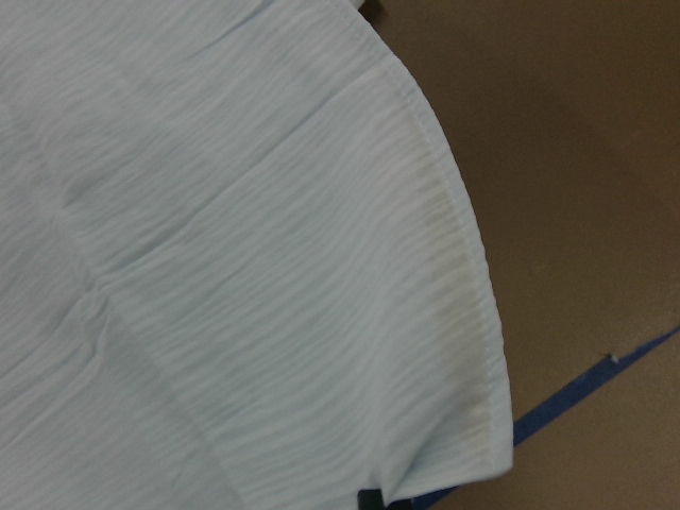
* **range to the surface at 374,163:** 0.215 m
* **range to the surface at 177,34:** 0.231 m
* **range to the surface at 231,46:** 0.229 m
